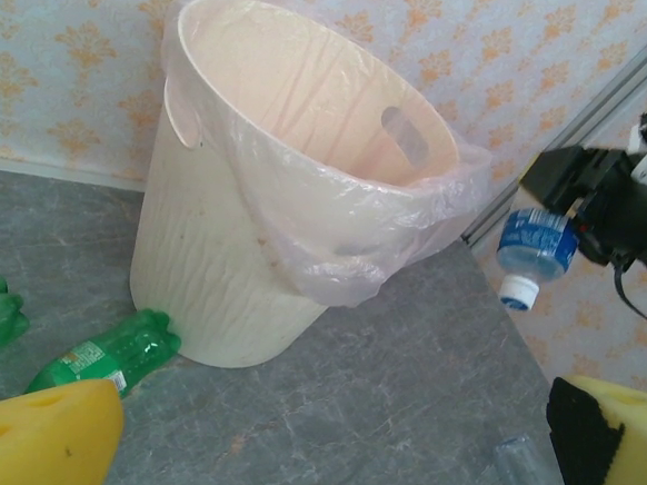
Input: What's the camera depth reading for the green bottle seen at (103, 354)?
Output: 372 millimeters
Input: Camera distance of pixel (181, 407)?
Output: 432 millimeters
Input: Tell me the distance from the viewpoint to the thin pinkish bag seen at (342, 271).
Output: 310 millimeters
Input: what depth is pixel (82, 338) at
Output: 430 millimeters
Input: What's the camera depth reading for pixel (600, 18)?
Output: 631 millimeters
